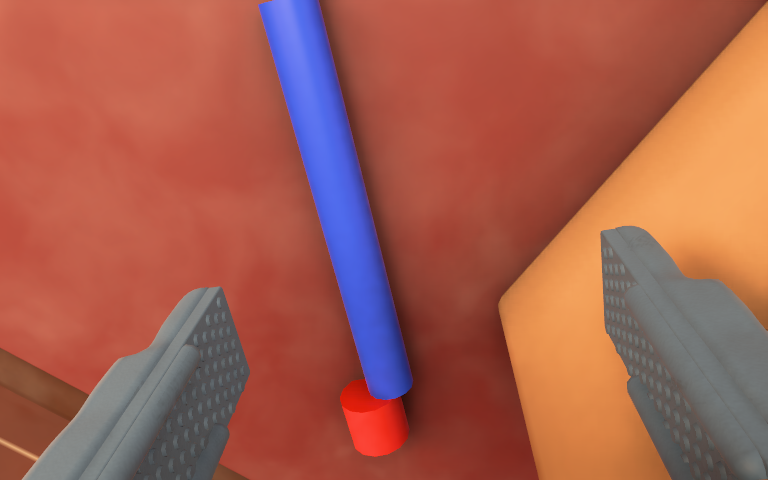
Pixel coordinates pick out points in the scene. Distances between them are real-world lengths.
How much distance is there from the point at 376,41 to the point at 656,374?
0.145 m

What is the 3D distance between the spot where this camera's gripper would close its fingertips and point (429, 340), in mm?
107

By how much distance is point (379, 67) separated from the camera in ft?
0.688

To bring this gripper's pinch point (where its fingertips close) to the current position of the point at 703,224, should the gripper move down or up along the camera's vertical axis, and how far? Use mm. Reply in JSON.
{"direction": "up", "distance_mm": 21}

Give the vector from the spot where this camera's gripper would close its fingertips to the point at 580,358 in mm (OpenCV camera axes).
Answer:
(50, 17, 19)

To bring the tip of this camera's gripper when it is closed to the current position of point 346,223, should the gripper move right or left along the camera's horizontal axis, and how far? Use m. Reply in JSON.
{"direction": "left", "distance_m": 0.021}

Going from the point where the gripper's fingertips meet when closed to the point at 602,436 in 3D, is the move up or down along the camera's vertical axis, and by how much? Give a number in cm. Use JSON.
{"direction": "down", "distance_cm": 3.1}

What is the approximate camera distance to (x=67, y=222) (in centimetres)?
24.1

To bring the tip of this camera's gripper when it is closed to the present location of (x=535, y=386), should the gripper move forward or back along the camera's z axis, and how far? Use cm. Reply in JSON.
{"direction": "forward", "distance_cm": 3.1}

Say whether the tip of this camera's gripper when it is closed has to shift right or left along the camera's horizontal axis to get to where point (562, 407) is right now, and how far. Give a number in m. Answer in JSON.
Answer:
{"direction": "right", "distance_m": 0.043}

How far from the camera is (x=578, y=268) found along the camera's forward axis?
0.201m

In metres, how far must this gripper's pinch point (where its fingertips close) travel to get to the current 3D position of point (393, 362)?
0.096

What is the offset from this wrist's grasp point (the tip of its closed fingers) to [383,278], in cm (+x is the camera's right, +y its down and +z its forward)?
(-0.8, -0.2, 7.9)

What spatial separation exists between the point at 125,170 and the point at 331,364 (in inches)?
4.65

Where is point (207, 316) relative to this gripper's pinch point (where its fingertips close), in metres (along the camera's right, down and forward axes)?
(-0.050, 0.001, -0.011)

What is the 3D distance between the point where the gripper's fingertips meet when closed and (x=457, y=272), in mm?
91

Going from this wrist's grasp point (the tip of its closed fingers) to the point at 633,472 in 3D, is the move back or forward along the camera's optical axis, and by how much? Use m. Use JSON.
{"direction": "back", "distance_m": 0.022}

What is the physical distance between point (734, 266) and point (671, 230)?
3.0 cm

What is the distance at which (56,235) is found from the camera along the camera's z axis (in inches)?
9.61

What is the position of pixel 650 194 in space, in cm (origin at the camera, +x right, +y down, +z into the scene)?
(8.5, -1.5, 18.8)
